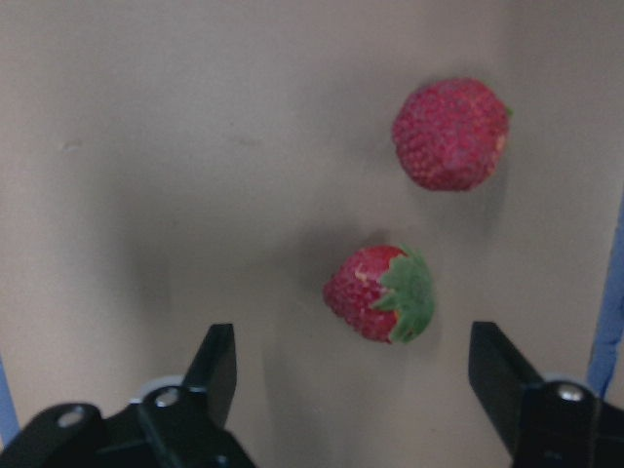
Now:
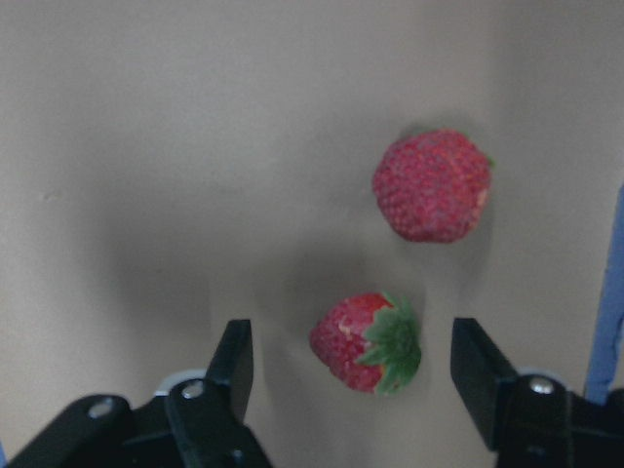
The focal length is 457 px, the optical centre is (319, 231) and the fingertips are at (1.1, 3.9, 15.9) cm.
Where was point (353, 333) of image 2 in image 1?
[369, 279]
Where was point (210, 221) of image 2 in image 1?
[228, 173]
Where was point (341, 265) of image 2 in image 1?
[357, 219]
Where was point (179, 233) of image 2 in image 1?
[198, 184]
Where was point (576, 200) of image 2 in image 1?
[589, 156]
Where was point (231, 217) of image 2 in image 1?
[249, 169]
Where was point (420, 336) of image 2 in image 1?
[433, 291]
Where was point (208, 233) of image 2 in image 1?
[226, 185]
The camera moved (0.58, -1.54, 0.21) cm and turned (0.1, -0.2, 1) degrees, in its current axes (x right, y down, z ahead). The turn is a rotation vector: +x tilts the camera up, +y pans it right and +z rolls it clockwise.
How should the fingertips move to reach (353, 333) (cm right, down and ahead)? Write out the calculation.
In image 1: (369, 279)
Lens distortion: small
With the camera's turn undone = (369, 279) rotated by (-0.1, 0.2, -1) degrees = (371, 279)
Parallax in y = 279 − 333 = -54 px
Pixels from centre = 279 − 231 = 48 px
Depth = (focal length × move down − pixels from centre × move ahead) / parallax = (457 × (-1.54) − 48 × 0.21) / (-54) = (-703.78 − 10.08) / (-54) = -713.86 / (-54) = 13.2 cm
Right of the camera = (x − centre x) × depth / focal length = (353 − 319) × 13.2 / 457 = 1.0 cm
Down from the camera = (y − centre y) × depth / focal length = (333 − 231) × 13.2 / 457 = 2.9 cm
From the fingertips = (right, down, depth) − fingertips = (1.0, 2.9, 13.2) − (1.1, 3.9, 15.9) = (-0.1, -1.0, -2.7) cm
Between the fingers? maybe
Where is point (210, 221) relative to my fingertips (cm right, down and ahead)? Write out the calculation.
In image 1: (228, 173)
Lens distortion: small
With the camera's turn undone = (228, 173) rotated by (-0.1, 0.2, -1) degrees = (229, 175)
Parallax in y = 175 − 221 = -46 px
Pixels from centre = 175 − 231 = -56 px
Depth = (focal length × move down − pixels from centre × move ahead) / parallax = (457 × (-1.54) − (-56) × 0.21) / (-46) = (-703.78 − (-11.76)) / (-46) = -692.02 / (-46) = 15.0 cm
Right of the camera = (x − centre x) × depth / focal length = (210 − 319) × 15.0 / 457 = -3.6 cm
Down from the camera = (y − centre y) × depth / focal length = (221 − 231) × 15.0 / 457 = -0.3 cm
From the fingertips = (right, down, depth) − fingertips = (-3.6, -0.3, 15.0) − (1.1, 3.9, 15.9) = (-4.7, -4.2, -0.9) cm
Between the fingers? no
